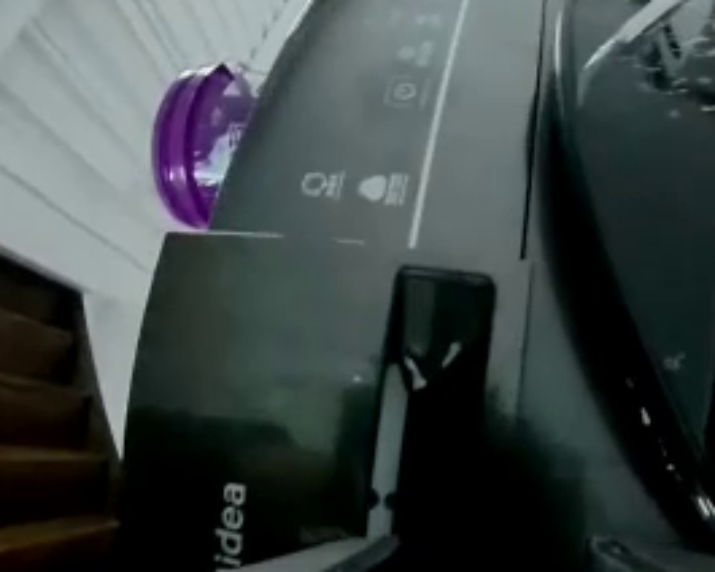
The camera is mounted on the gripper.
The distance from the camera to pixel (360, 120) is 7 in.
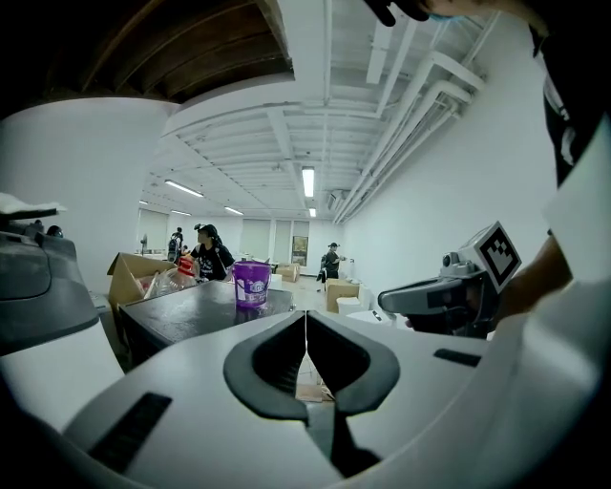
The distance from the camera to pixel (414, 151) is 53 in.
